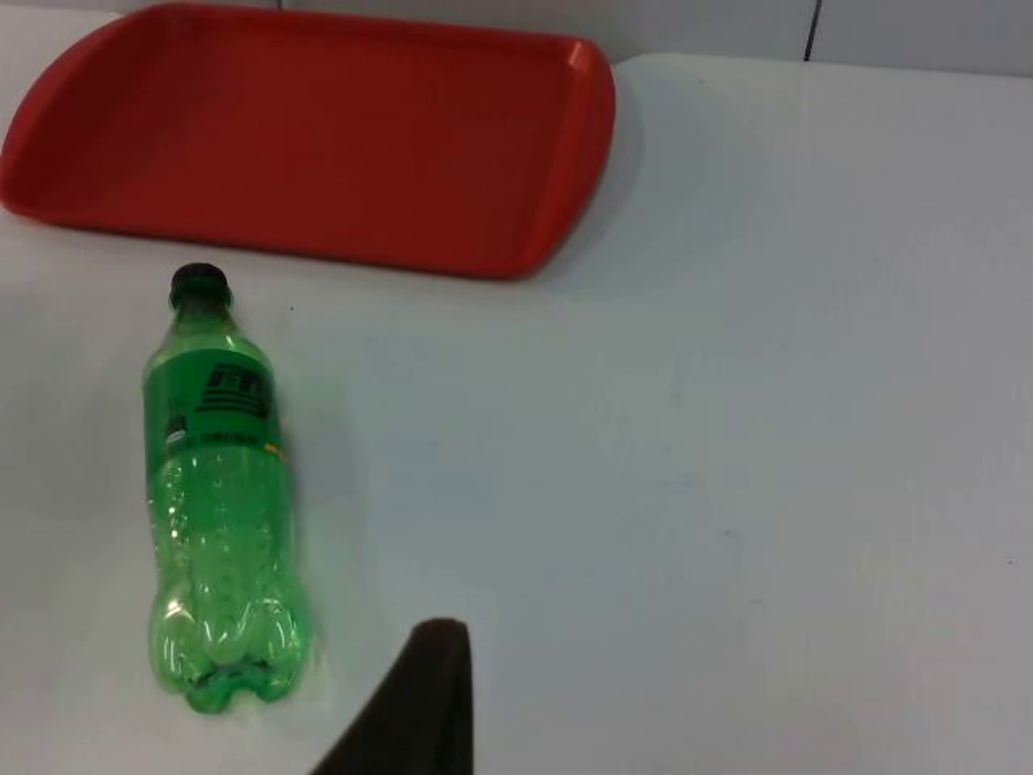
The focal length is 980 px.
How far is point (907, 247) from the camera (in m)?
0.590
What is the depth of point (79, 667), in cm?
42.5
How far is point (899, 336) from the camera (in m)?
0.544
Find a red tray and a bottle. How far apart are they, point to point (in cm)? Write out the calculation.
Red tray: at (372, 141), depth ≈ 65.9 cm
Bottle: at (228, 614), depth ≈ 38.9 cm
Offset across the image ≈ 26.2 cm
Depth offset = 65.9 - 38.9 = 27.0 cm
Total distance = √(offset across the image² + depth offset²) = √(26.2² + 27.0²) = 37.6 cm
